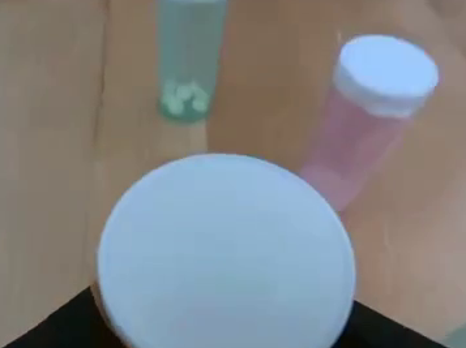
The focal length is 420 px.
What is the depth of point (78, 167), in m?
0.173
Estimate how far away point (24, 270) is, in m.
0.147
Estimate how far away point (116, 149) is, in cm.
18.0
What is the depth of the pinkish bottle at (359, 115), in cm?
12.7
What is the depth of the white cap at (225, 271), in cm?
7.5
